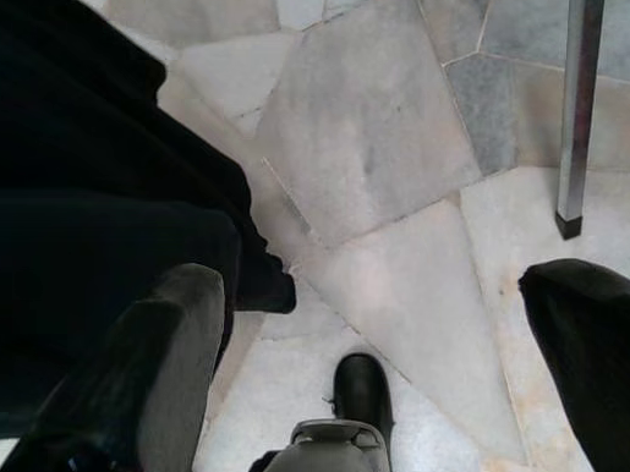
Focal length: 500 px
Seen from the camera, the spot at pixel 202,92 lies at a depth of 695 millimeters.
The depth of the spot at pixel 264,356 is 646 millimeters.
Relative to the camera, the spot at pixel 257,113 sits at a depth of 680 millimeters.
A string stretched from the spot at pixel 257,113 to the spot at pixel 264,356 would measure 331 millimeters.
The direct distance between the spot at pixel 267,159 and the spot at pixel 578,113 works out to 376 millimeters.
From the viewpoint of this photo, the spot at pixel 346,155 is 659 millimeters away.
